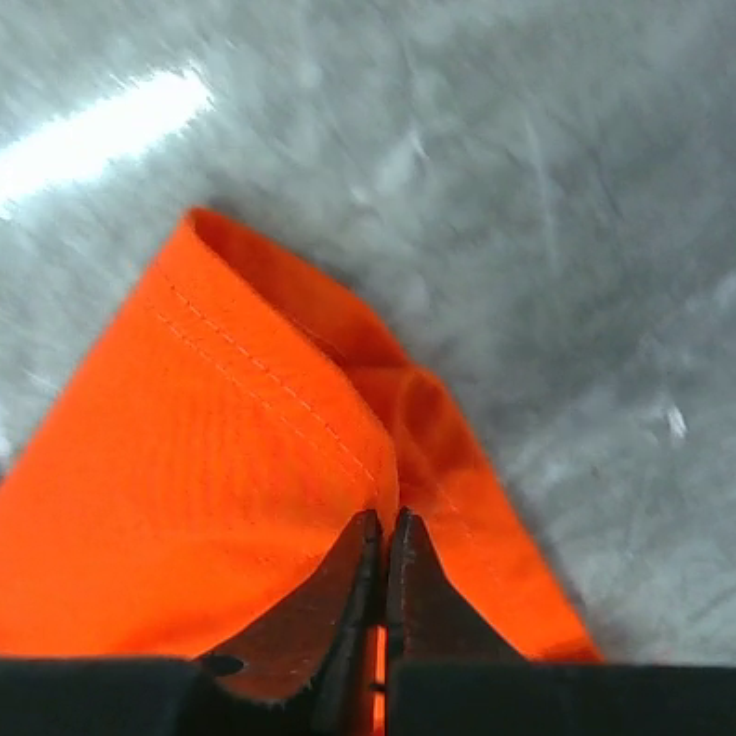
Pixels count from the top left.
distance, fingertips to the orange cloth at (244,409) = 1.6 in
